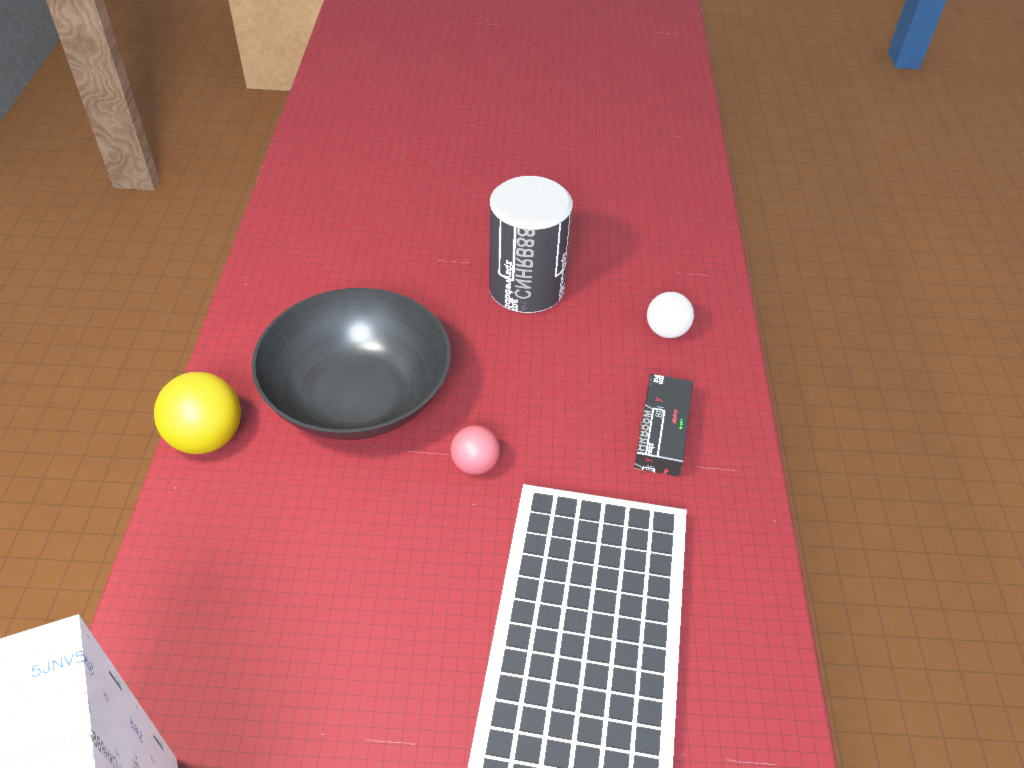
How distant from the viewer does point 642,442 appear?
30.06 inches

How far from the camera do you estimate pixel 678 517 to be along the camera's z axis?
28.60 inches

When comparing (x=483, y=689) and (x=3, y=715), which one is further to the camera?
(x=483, y=689)

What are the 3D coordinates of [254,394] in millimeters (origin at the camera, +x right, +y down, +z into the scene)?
(-225, 9, 815)

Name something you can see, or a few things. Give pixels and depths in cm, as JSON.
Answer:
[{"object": "ball", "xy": [475, 450], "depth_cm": 73.7}, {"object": "box", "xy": [664, 425], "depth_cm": 77.6}]

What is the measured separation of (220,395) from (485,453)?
21.5 cm

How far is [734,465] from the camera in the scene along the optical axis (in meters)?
0.779

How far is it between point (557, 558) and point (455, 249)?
0.377m

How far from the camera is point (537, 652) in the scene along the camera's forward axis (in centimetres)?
65.0

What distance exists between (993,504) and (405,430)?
3.752ft

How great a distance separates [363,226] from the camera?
968mm

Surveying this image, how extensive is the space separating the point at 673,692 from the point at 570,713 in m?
0.072

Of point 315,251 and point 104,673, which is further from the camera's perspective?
point 315,251

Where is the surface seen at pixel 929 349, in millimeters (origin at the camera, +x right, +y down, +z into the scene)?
(780, -64, 1743)

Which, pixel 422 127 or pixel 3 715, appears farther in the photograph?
pixel 422 127

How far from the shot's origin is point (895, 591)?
1.406 meters

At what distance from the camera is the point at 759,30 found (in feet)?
8.256

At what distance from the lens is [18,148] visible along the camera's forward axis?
81.61 inches
